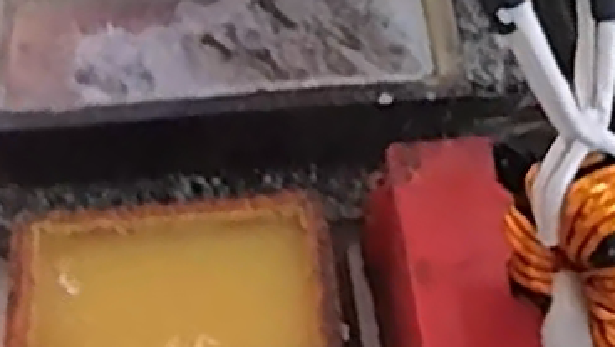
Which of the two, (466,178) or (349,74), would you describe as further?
(349,74)

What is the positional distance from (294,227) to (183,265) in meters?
0.078

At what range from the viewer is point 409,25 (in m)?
0.757

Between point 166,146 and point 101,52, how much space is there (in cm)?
8.4

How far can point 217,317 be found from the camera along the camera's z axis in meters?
0.708

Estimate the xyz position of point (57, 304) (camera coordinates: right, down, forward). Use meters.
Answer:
(-0.164, 0.086, 0.697)

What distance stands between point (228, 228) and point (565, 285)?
0.871 feet

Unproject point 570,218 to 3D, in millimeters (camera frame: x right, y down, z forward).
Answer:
(121, 21, 485)

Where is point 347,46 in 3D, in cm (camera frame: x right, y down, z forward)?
(2.8, -8.9, 74.6)

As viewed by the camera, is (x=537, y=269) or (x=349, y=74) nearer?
(x=537, y=269)

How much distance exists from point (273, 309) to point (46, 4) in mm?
273

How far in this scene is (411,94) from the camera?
0.722 meters

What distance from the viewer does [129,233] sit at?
70.1 cm

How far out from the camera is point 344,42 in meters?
0.749

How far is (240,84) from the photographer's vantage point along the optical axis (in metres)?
0.730

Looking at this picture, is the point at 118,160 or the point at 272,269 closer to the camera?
the point at 272,269

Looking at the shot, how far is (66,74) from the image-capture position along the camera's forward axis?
2.412 feet

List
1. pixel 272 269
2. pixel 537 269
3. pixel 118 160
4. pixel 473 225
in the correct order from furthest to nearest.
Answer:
pixel 118 160 → pixel 272 269 → pixel 473 225 → pixel 537 269

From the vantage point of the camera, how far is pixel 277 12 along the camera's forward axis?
2.515 ft

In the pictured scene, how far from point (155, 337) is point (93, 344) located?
41 mm

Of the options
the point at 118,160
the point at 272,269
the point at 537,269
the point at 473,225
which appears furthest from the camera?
the point at 118,160

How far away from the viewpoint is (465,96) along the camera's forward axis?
2.387 ft

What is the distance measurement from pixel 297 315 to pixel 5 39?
11.01 inches
